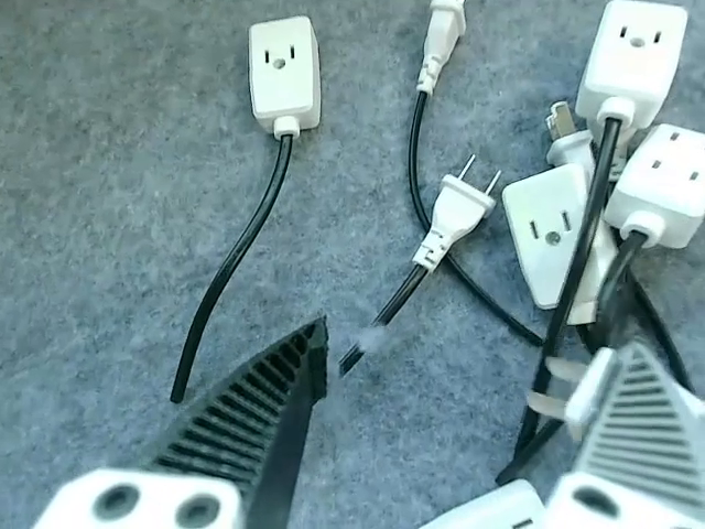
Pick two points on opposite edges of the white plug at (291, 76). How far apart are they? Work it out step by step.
Real span ≈ 3.2 cm
Edges: (250, 79), (320, 75)
Apparent span = √((320 − 250)² + (79 − 75)²) = 70 px
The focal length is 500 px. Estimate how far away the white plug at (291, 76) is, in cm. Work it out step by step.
Distance = focal length × real span / apparent span = 500 × 3.2 / 70 = 22.9 cm
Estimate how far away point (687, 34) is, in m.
0.210
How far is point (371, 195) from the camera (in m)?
0.225
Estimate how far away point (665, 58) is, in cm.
17.5
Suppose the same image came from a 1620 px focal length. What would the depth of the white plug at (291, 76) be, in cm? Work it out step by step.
Distance = focal length × real span / apparent span = 1620 × 3.2 / 70 = 74.1 cm
